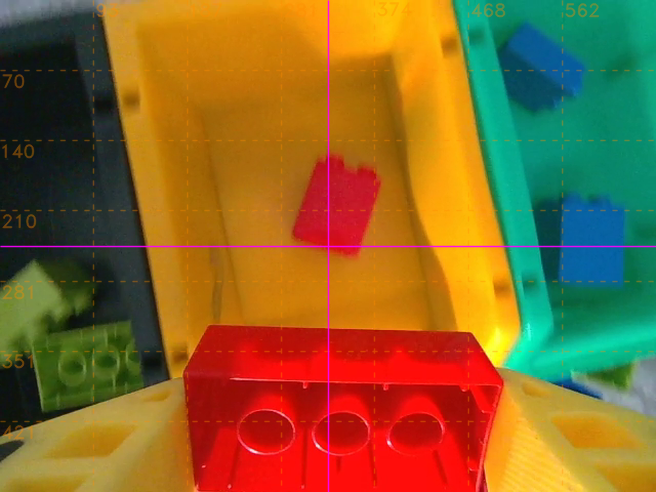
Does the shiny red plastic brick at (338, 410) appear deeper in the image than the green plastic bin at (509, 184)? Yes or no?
no
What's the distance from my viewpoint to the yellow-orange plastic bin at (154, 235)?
5.3 in
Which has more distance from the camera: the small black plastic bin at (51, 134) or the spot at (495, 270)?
the small black plastic bin at (51, 134)
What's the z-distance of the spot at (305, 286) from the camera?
8.4 in
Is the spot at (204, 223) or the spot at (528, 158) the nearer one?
the spot at (204, 223)
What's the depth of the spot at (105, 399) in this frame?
7.4 in
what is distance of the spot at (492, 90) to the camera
5.5 in
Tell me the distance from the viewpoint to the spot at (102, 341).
7.5 in
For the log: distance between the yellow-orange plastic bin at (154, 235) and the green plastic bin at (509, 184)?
4.8 in
